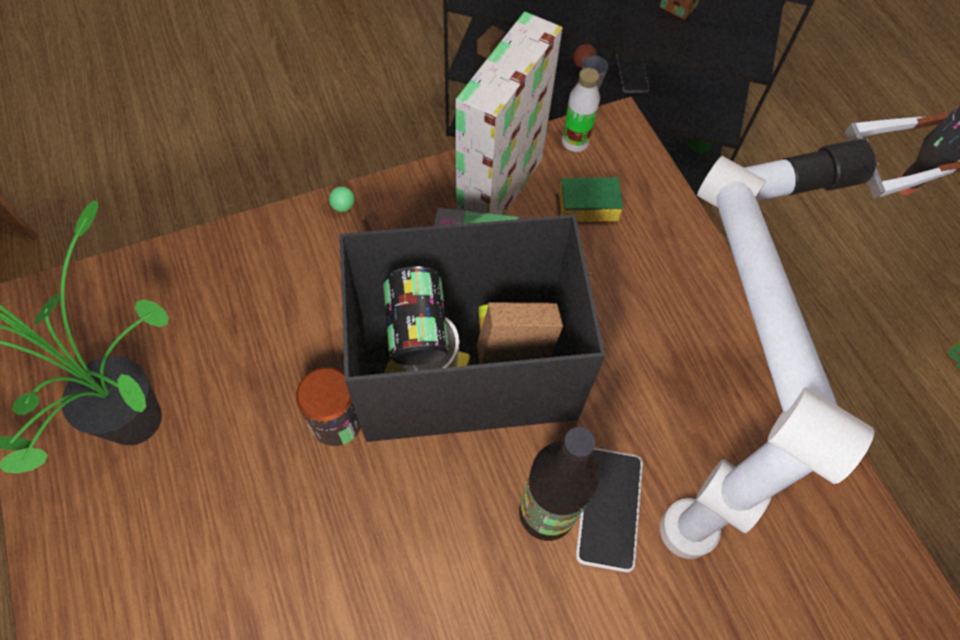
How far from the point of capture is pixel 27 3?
258.4 cm

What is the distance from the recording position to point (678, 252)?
3.900ft

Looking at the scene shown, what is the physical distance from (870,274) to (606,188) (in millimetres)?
1347

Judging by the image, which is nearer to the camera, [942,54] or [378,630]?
[378,630]

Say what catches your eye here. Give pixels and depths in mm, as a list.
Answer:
- bottle [581, 111]: 1193 mm

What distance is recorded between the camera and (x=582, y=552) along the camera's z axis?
96.2 centimetres

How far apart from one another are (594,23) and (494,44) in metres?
0.343

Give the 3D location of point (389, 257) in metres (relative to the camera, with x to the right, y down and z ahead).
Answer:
(-0.120, -0.083, 0.979)

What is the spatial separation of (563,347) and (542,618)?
374 millimetres

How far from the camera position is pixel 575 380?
0.916m

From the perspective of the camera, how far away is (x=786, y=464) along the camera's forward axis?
2.110ft

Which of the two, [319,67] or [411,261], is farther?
[319,67]

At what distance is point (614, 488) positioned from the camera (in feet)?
3.285

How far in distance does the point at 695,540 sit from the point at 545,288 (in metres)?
0.406

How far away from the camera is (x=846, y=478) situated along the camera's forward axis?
3.362 ft

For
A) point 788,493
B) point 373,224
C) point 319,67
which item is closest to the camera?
point 788,493

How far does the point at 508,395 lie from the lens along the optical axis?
36.80 inches

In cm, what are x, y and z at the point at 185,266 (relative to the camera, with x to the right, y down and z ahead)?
(-45.8, -8.3, 115.3)
